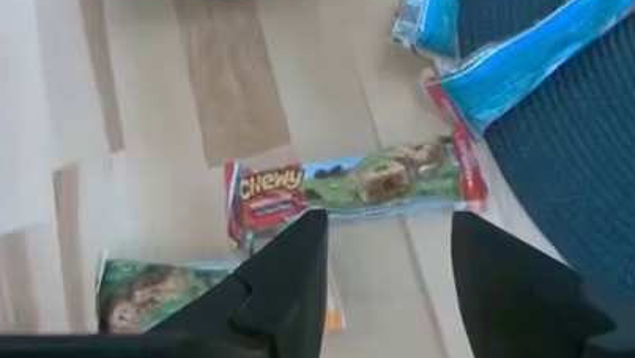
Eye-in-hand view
Input: Find the distance between the red-ended Chewy bar located at 356,190 and the camera. (in cm) Answer in a sentence.
Output: The depth at the red-ended Chewy bar located at 356,190 is 23 cm.
Input: distance from camera to the spot at 612,13, in cm? Answer in a sentence.
Output: From the viewpoint of this photo, the spot at 612,13 is 23 cm away.
Input: In three-dimensional space, how far apart are the red-ended Chewy bar located at 356,190 and the spot at 180,208, in cm? Answer in a sentence.
Output: Measured in 3D, the distance from the red-ended Chewy bar located at 356,190 to the spot at 180,208 is 10 cm.
